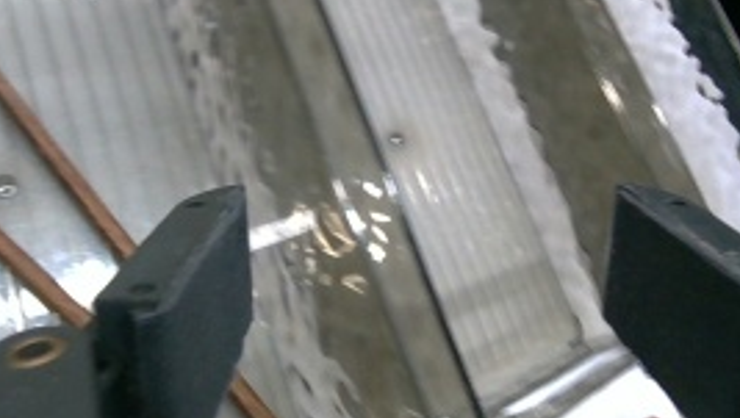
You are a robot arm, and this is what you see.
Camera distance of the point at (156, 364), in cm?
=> 6.5 centimetres
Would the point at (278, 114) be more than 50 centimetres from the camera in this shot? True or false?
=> false
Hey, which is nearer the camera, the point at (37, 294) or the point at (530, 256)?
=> the point at (37, 294)
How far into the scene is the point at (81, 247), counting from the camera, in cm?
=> 20.7 centimetres
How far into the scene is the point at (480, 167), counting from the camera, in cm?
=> 32.9 centimetres
